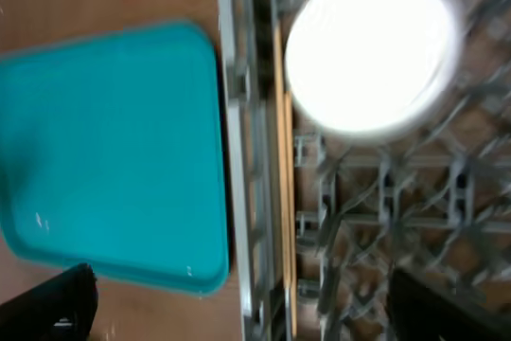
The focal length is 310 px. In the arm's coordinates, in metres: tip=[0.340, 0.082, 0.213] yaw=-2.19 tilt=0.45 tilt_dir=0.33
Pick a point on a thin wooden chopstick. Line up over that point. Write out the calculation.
Thin wooden chopstick: pixel (283, 170)
Where the gripper would land: (323, 173)
Error right in the image ≈ -0.034 m
Error up in the image ≈ 0.001 m
Image right, in the arm's axes = (cos(yaw), sin(yaw)) = (cos(-2.19), sin(-2.19)) = (-0.580, -0.814)
Image up, in the arm's axes = (-sin(yaw), cos(yaw)) = (0.814, -0.580)
Move = error right · image right + error up · image up = -0.034 · (-0.580, -0.814) + 0.001 · (0.814, -0.580) = (0.021, 0.027) m
New position = tip + move = (0.340, 0.082) + (0.021, 0.027) = (0.361, 0.109) m
Distance to move = √(0.021² + 0.027²) = 0.034 m
Lined up before moving (within 0.02 m)? 0.034 ≥ 0.02, so no
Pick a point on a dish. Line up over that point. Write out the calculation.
Dish: pixel (372, 62)
Where the gripper would land: (323, 173)
Error right in the image ≈ 0.034 m
Error up in the image ≈ 0.083 m
Image right, in the arm's axes = (cos(yaw), sin(yaw)) = (cos(-2.19), sin(-2.19)) = (-0.580, -0.814)
Image up, in the arm's axes = (-sin(yaw), cos(yaw)) = (0.814, -0.580)
Move = error right · image right + error up · image up = 0.034 · (-0.580, -0.814) + 0.083 · (0.814, -0.580) = (0.048, -0.076) m
New position = tip + move = (0.340, 0.082) + (0.048, -0.076) = (0.388, 0.006) m
Distance to move = √(0.048² + (-0.076)²) = 0.090 m
Lined up before moving (within 0.02 m)? 0.090 ≥ 0.02, so no
